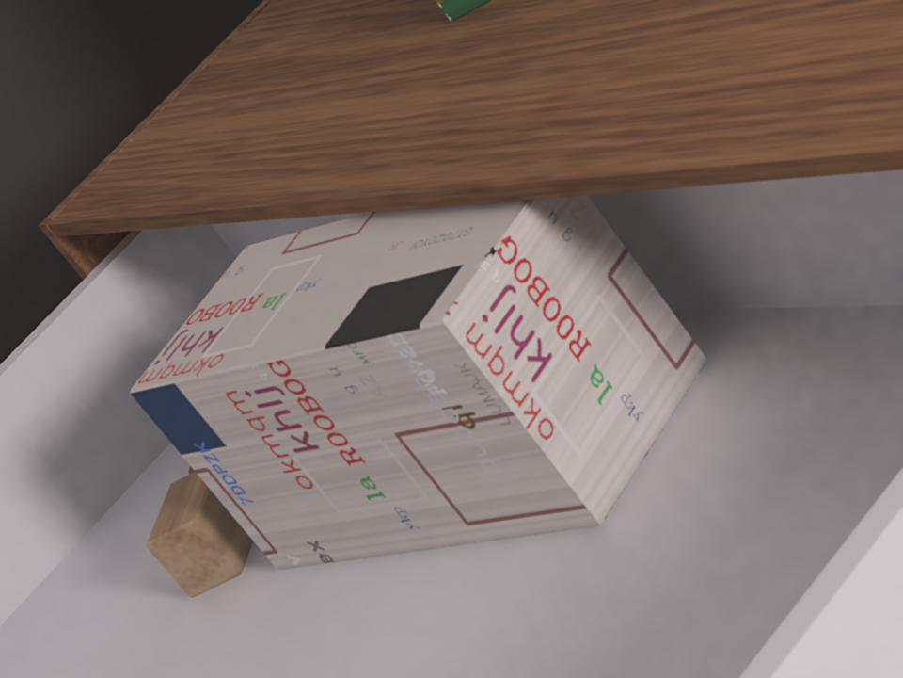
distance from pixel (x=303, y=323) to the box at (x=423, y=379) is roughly 0.05 metres
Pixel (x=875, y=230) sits 0.71 metres from the camera.
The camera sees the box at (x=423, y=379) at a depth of 0.73 metres.
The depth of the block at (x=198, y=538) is 0.84 metres.
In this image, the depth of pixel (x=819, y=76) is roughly 0.66 metres.
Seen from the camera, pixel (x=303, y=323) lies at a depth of 0.76 metres.
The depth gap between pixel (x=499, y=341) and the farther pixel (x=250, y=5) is 0.45 metres.
